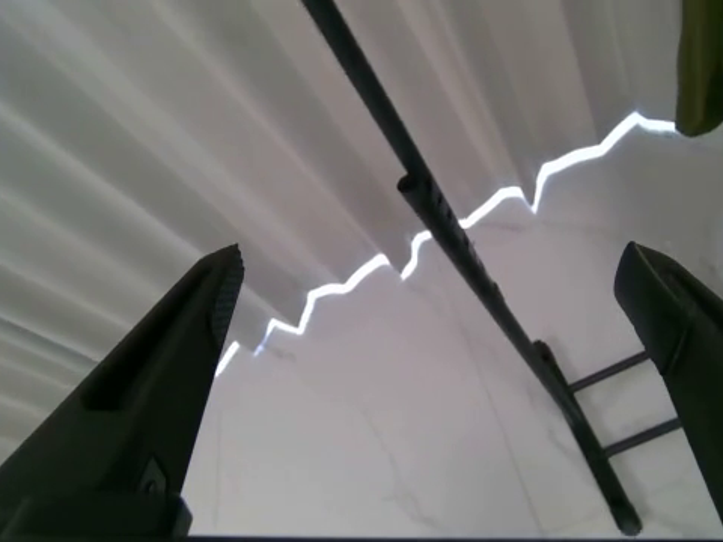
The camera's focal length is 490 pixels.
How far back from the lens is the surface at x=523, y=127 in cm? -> 126 centimeters
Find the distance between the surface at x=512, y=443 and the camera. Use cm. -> 102 centimeters
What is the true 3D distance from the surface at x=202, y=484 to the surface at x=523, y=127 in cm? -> 133 centimeters
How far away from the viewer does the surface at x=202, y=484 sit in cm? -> 141 centimeters
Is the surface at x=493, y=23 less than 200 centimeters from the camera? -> yep
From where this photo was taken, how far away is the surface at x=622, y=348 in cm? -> 100 centimeters
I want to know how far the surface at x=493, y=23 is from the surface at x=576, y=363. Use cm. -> 78 centimeters
